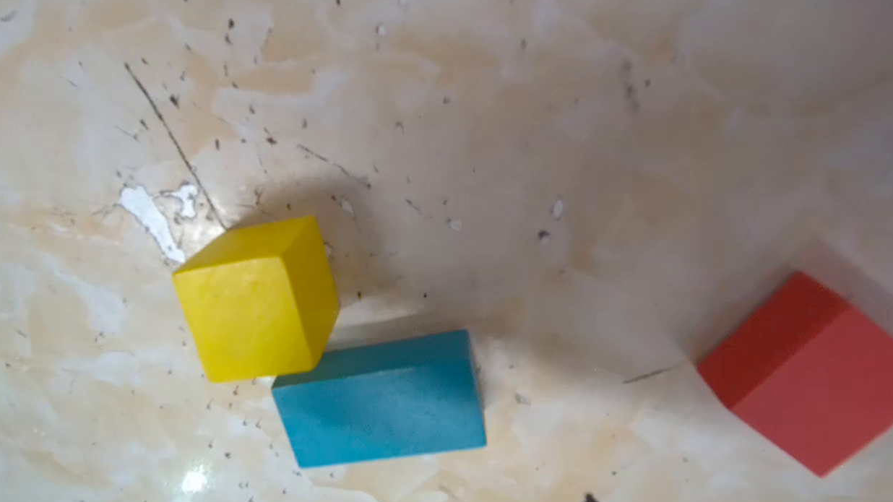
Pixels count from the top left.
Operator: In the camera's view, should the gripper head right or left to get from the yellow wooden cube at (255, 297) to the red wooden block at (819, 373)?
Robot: right
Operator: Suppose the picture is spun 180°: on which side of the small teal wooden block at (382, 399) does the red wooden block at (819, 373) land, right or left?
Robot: left
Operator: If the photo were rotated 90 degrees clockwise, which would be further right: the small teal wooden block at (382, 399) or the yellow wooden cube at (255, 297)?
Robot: the yellow wooden cube
